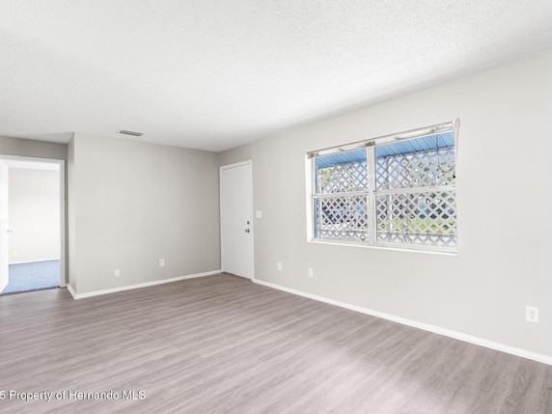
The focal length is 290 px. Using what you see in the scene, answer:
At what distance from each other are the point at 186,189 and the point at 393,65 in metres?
3.92

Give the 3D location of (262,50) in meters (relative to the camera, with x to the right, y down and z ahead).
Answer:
(-0.10, -1.13, 2.08)

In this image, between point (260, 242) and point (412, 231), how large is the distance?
2.40 m

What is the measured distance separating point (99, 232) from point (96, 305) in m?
1.09

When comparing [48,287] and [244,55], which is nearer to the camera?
[244,55]

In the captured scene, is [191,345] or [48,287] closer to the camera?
[191,345]

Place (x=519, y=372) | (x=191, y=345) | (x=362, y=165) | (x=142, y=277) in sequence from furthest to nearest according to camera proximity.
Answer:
(x=142, y=277) → (x=362, y=165) → (x=191, y=345) → (x=519, y=372)

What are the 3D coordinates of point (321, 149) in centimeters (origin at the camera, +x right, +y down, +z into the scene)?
(59, -75, 370)

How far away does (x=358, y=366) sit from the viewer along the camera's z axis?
7.08 ft

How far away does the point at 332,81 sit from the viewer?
2.58 metres

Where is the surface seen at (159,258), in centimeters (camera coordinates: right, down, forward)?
(-194, 85, 481)

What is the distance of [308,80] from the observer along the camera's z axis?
2561 mm

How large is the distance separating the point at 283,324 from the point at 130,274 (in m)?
2.79

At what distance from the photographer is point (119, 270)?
438cm

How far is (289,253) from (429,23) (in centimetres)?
307

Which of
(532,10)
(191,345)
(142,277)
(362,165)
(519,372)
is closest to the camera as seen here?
(532,10)

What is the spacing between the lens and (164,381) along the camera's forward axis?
2.01 meters

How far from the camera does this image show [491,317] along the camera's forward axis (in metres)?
2.36

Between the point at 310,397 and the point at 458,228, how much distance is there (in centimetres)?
190

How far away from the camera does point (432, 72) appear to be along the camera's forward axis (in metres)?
2.43

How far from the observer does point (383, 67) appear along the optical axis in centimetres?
232

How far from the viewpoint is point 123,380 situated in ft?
6.66
